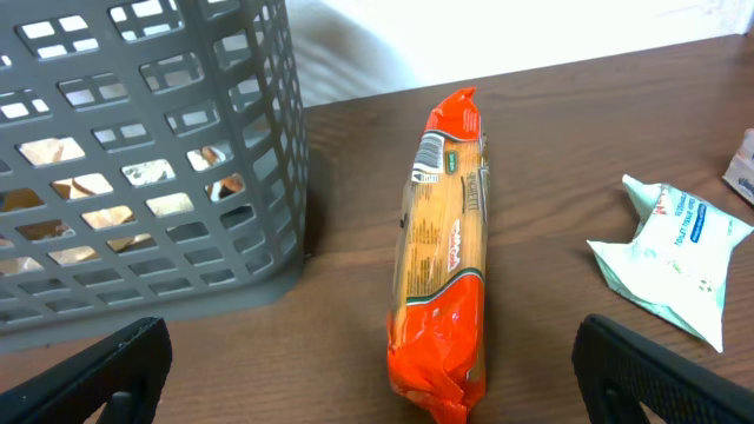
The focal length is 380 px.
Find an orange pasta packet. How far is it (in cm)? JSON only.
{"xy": [436, 345], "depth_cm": 18.1}
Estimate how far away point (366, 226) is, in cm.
35.5
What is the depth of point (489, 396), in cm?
22.2
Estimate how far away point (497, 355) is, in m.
0.240
